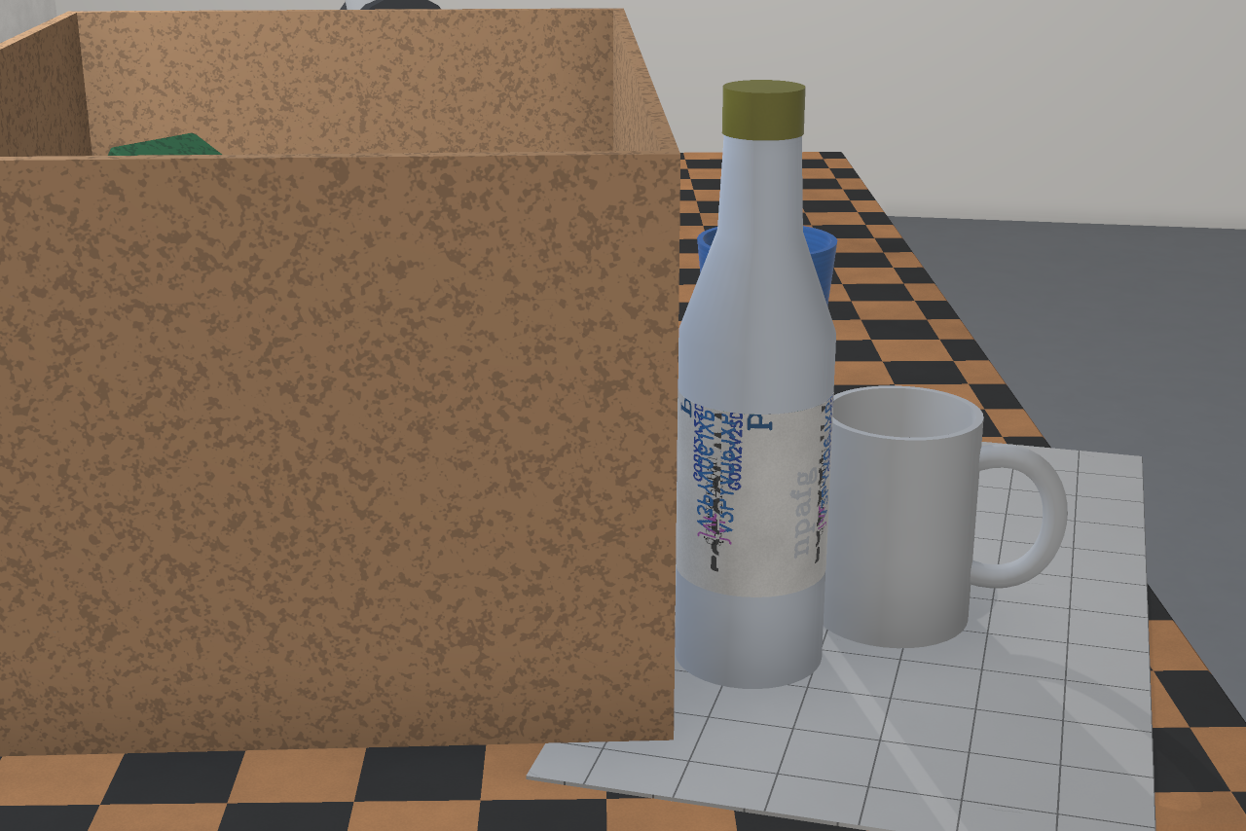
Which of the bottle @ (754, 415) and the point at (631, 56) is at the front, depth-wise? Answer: the bottle @ (754, 415)
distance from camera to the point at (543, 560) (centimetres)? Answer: about 60.9 cm
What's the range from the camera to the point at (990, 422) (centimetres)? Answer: about 96.0 cm
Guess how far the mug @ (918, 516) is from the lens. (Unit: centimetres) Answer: about 68.4 cm
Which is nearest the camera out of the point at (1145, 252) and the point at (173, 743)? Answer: the point at (173, 743)
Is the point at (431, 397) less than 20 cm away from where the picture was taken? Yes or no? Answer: no
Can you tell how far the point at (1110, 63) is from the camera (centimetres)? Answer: about 390.3 cm
